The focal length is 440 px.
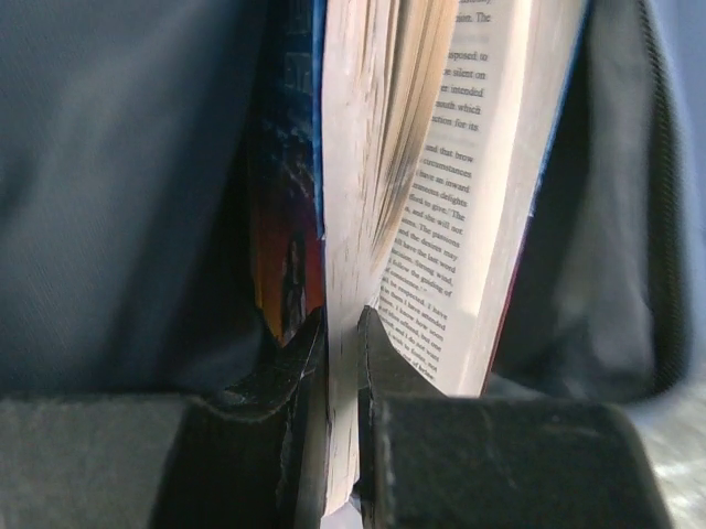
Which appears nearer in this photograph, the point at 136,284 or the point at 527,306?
the point at 136,284

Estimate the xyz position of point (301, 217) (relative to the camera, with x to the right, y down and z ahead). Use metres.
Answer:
(-0.017, -0.012, 0.120)

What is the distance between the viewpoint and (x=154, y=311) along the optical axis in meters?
0.130

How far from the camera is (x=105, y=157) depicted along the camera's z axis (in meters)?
0.107

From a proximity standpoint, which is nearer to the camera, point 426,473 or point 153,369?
point 426,473

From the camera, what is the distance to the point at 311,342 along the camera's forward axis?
0.108 meters

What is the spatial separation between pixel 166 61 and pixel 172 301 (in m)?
0.069

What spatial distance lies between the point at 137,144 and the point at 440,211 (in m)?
0.090

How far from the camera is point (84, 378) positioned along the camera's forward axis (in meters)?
0.119

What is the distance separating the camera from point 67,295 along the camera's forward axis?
11.1cm

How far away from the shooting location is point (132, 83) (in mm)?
105

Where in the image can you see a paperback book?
(441, 219)

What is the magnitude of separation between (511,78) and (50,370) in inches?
5.79

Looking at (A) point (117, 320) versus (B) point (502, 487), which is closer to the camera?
(B) point (502, 487)

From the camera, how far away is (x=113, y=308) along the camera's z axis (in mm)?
119

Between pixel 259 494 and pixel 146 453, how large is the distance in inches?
0.91

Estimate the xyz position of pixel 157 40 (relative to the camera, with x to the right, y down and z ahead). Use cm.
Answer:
(-5.0, -5.4, 10.5)

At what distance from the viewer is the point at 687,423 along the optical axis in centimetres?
19.0
